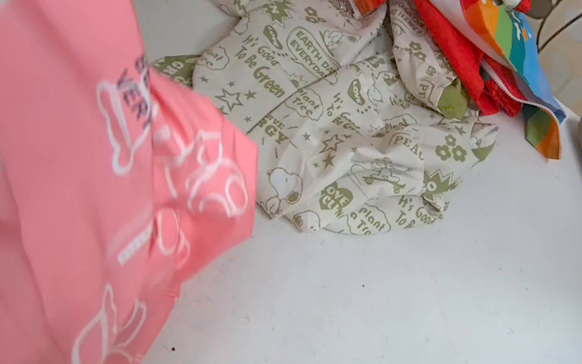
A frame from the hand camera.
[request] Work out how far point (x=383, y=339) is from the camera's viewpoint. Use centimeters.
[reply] 36.3 centimeters
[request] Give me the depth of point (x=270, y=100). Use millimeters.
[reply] 443 millimeters
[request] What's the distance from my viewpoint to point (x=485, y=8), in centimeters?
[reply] 50.6 centimeters
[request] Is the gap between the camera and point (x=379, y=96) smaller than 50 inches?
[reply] yes
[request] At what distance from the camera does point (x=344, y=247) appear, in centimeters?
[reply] 40.8 centimeters
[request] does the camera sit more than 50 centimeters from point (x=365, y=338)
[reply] no
